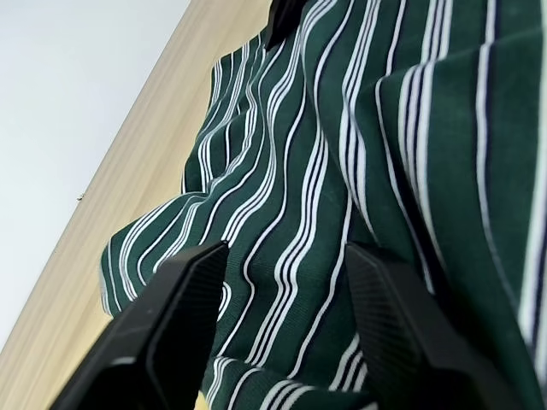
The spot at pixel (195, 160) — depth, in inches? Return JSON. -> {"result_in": 9.2}
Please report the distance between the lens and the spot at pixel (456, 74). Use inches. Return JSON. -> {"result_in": 3.0}
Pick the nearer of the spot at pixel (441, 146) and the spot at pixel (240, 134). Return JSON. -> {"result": "spot at pixel (441, 146)"}
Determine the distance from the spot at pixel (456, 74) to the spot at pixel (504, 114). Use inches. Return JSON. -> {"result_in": 0.7}
